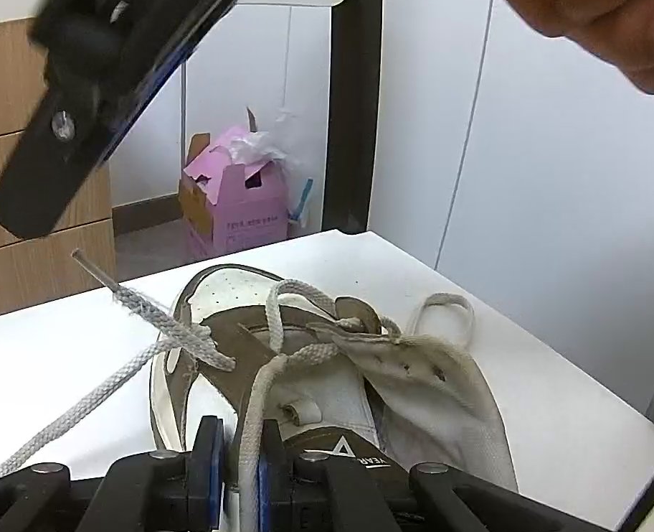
**Question:** Am I right that the spot at pixel (453,515) is closer to the camera than the spot at pixel (402,1), or not? Return a boolean.
**Answer:** true

**Question:** Answer this for the image: the spot at pixel (446,35) closer to the camera than the spot at pixel (652,454)? Return a boolean.
**Answer:** false

**Question:** depth of the spot at pixel (249,16)
Roughly is fine.
**Answer:** 88 centimeters or so.

**Question:** farther from camera: the spot at pixel (329,500) or the spot at pixel (645,490)?
**Answer:** The spot at pixel (645,490) is the farther one.

